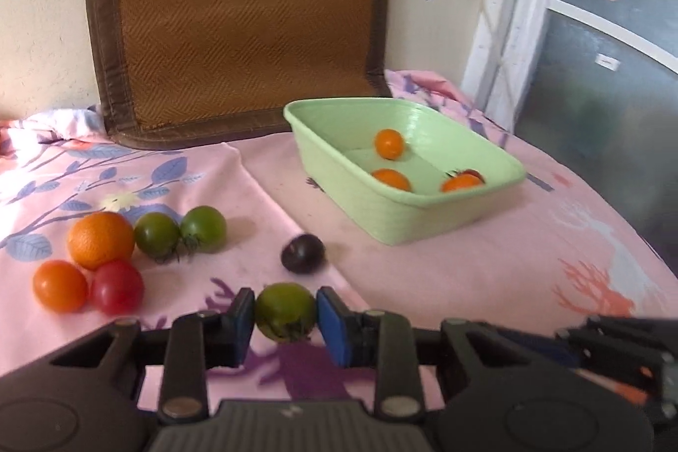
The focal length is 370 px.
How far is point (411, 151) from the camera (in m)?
0.38
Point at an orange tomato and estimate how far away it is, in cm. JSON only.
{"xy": [390, 146], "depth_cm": 34.1}
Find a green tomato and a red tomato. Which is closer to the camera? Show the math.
Green tomato: at (286, 311), depth ≈ 14.2 cm
Red tomato: at (118, 286), depth ≈ 16.7 cm
Compare the depths: 14.2 < 16.7
Closer: green tomato
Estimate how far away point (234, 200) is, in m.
0.27
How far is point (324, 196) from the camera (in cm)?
29.4
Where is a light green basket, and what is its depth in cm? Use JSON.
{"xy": [382, 208], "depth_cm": 22.7}
